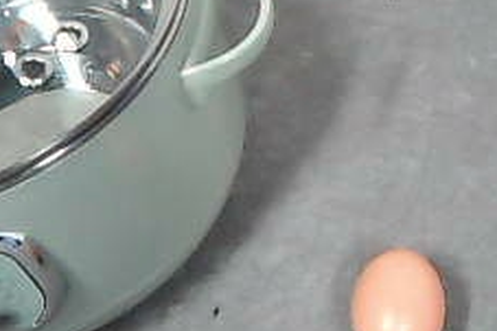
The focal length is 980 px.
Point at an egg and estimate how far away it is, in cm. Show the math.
Location: (401, 307)
Endpoints: (351, 310), (447, 310)
Size in the image = 447 - 351 = 96 px
True size ≈ 4.4 cm
Distance from the camera = focal length * true size / size in the image = 980 * 4.4 / 96 = 44.9 cm
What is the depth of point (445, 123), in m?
0.544
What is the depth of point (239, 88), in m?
0.511
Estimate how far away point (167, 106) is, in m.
0.428
